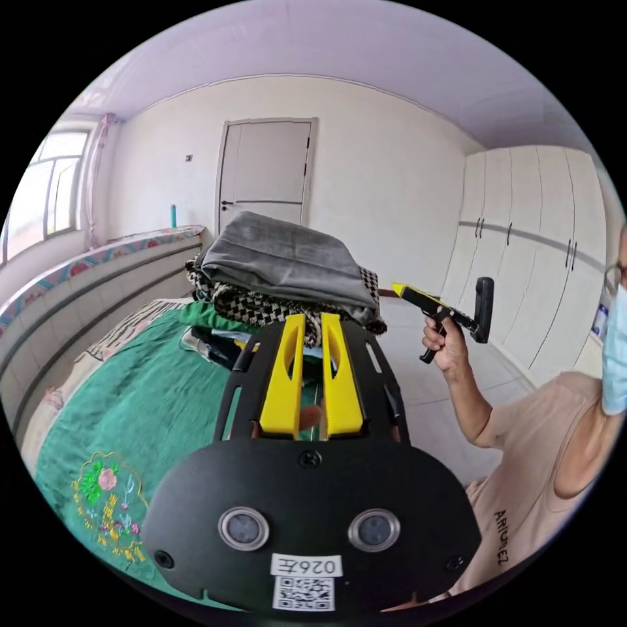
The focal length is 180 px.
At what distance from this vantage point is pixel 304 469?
44 mm
